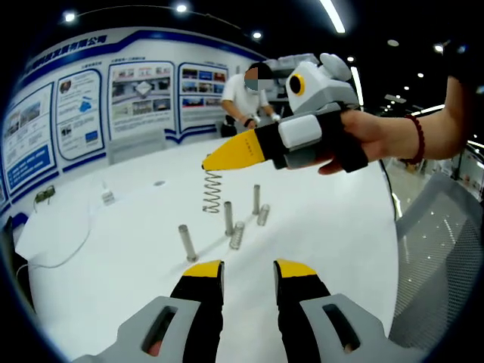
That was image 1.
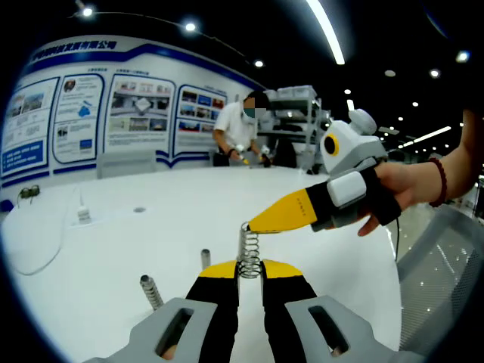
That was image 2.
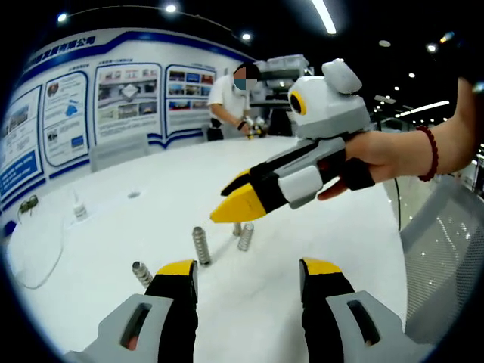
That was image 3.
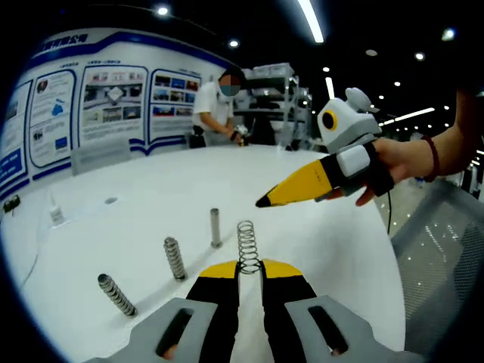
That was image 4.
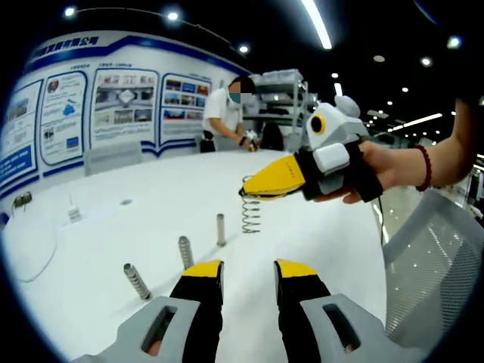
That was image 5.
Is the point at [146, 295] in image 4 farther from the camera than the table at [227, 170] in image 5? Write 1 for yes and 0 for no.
0
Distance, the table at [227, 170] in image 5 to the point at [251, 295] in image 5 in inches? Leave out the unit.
25.6
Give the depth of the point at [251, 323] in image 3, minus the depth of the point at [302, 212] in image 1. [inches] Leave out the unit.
-7.6
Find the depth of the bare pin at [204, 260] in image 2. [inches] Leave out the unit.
6.7
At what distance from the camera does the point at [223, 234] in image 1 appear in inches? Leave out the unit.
9.9
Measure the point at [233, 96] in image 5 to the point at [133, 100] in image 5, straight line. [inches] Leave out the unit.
54.1
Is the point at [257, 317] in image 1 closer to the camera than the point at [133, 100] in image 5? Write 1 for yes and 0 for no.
1
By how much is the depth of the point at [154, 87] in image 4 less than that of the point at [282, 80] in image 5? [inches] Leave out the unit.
15.1
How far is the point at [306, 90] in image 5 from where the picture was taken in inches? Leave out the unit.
89.7
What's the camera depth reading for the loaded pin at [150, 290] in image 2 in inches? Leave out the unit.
4.3
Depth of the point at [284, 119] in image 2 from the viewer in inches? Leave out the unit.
148.2
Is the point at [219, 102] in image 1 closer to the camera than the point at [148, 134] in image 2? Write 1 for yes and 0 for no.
0
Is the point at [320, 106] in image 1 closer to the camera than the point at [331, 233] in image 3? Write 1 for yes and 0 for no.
1
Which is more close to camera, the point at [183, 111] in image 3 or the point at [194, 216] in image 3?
point at [194, 216] in image 3
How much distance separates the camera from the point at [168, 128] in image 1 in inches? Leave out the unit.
78.0
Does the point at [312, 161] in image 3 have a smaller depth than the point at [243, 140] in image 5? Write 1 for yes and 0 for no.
1
